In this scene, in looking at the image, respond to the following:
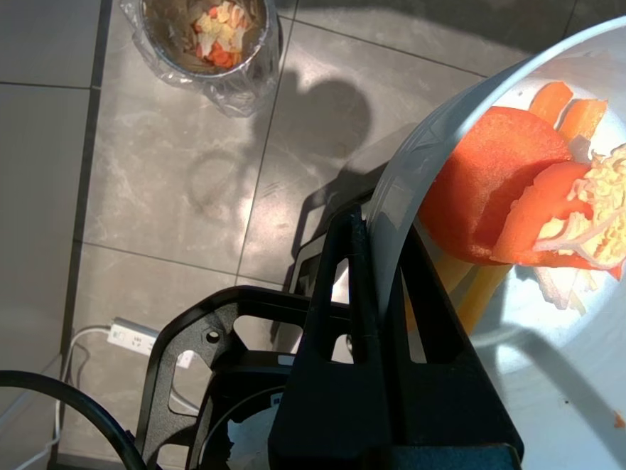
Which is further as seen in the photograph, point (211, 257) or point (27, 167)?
point (211, 257)

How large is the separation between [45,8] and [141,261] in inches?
23.18

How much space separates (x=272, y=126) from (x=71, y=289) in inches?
25.05

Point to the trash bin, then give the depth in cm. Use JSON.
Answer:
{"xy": [244, 82], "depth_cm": 77.8}

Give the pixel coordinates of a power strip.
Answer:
(145, 333)

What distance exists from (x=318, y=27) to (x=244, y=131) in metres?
0.278

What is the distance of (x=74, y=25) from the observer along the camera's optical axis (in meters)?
0.805

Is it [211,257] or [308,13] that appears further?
[211,257]

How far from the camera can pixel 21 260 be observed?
2.662ft

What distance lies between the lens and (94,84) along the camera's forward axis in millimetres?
1014

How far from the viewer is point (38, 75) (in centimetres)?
72.9

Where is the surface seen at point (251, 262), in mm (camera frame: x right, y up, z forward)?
(-149, -69, 1149)

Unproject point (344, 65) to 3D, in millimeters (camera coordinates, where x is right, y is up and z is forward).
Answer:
(71, 376, 1029)

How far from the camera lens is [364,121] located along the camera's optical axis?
106.5 cm

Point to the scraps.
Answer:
(536, 189)

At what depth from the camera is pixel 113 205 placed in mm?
1094

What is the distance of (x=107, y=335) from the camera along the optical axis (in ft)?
3.893

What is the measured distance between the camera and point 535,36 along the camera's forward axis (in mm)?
1027

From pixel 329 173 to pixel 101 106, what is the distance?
1.720ft

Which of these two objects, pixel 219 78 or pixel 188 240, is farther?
pixel 188 240
